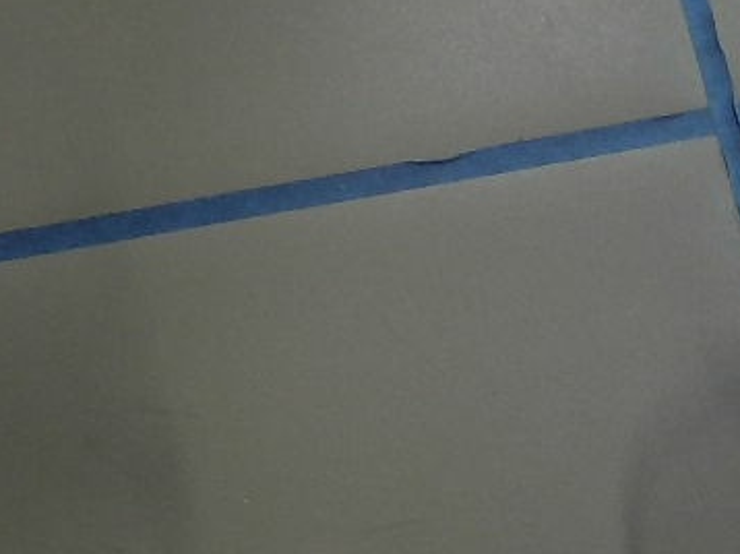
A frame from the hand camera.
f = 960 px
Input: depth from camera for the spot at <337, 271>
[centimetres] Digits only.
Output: 32.6
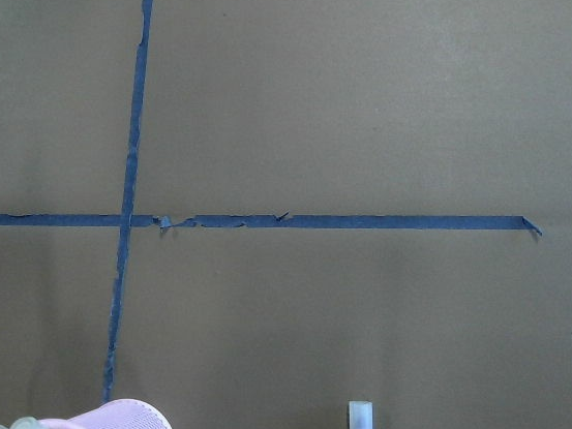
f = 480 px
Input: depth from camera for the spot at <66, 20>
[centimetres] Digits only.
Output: 44.5
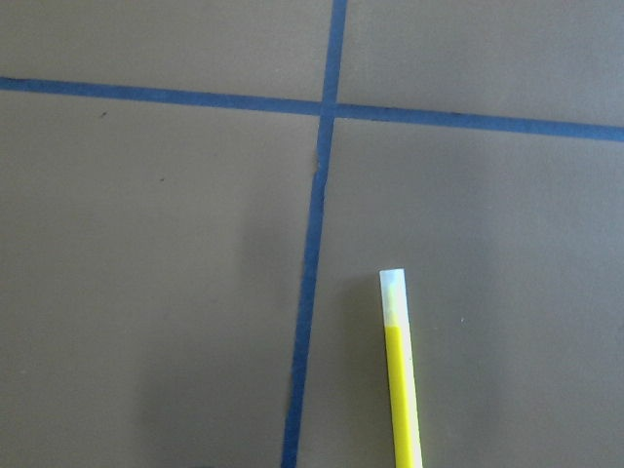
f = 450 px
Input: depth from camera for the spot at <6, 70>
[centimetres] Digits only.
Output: 33.0
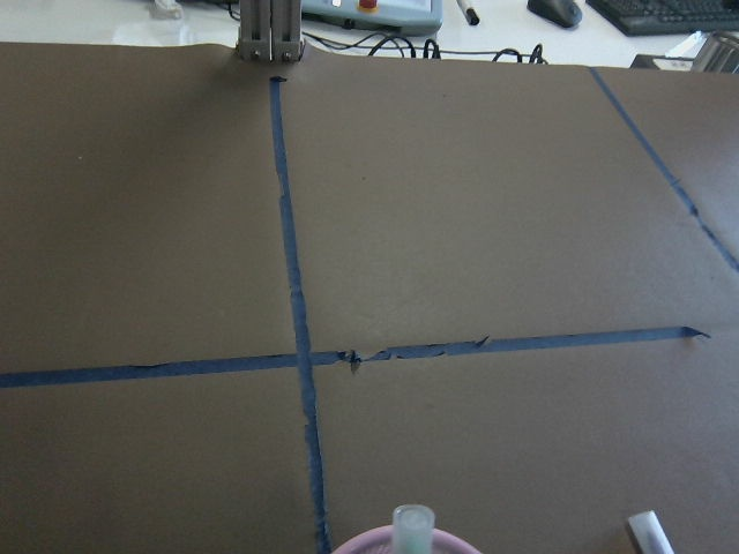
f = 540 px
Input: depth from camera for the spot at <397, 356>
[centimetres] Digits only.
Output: 38.0
